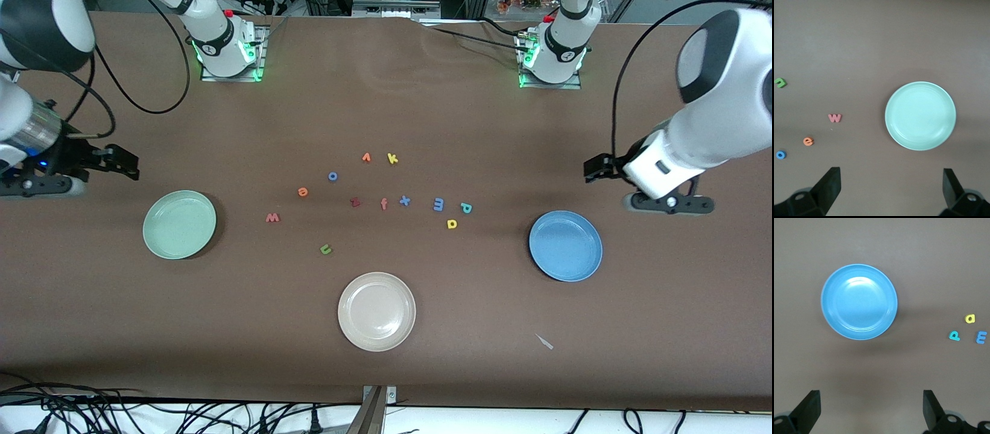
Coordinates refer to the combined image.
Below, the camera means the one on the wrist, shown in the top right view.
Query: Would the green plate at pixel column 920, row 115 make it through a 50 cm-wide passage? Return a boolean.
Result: True
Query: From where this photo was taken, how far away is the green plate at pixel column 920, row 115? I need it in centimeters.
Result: 50.9 cm
